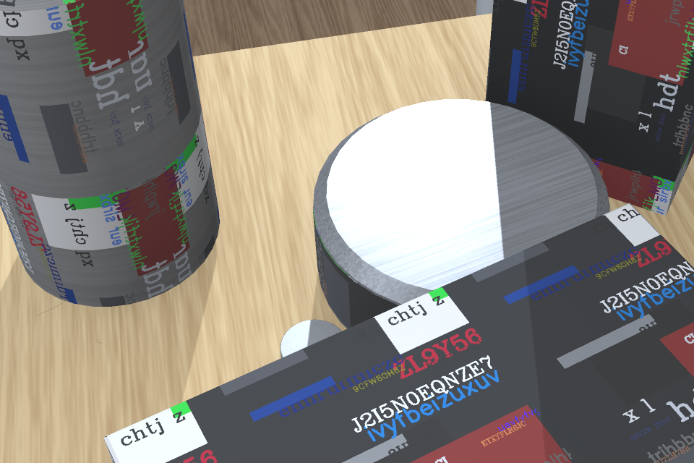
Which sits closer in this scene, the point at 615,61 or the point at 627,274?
the point at 627,274

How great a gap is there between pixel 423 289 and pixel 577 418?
78 mm

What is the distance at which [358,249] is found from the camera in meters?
0.304

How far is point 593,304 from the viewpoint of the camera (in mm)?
243

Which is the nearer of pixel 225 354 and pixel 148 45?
pixel 148 45

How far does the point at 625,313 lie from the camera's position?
0.242 metres

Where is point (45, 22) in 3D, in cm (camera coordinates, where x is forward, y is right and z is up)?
(25.4, -6.9, 4.8)

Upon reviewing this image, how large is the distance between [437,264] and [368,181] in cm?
3.7

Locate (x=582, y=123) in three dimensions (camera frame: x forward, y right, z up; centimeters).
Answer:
(34.5, 7.3, 3.3)

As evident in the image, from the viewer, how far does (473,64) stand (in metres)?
0.409

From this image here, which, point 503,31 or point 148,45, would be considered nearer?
point 148,45

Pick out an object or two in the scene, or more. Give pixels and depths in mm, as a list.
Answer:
- can (442,200): 315 mm

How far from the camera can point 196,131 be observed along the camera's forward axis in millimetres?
312

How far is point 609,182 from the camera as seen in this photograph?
0.356 metres

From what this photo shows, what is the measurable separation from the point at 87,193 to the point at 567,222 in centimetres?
13.1

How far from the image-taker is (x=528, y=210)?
0.311 m

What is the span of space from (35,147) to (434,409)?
0.126 meters

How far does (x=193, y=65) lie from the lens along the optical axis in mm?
307
